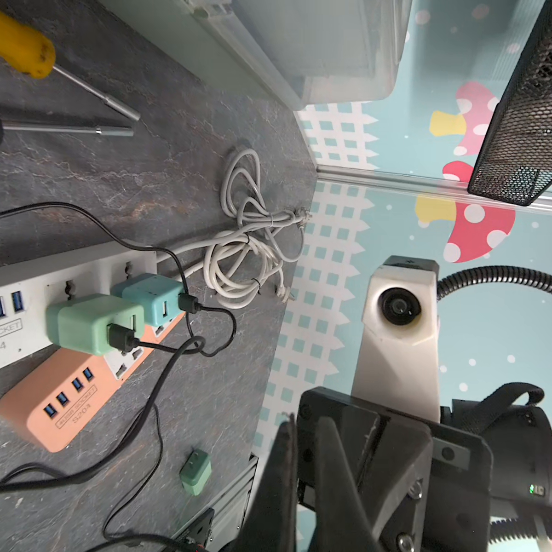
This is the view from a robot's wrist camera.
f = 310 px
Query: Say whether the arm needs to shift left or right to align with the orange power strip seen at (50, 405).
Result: left
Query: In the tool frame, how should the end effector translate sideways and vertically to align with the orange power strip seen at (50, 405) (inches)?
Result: 7.3 in left, 3.8 in down
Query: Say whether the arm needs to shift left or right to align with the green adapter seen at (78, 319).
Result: left
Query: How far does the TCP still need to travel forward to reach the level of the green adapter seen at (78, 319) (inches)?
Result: around 3.9 in
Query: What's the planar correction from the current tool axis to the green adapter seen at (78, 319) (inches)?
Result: 5.7 in left, 1.1 in down
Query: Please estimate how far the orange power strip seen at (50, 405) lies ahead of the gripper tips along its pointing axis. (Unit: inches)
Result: around 3.8 in
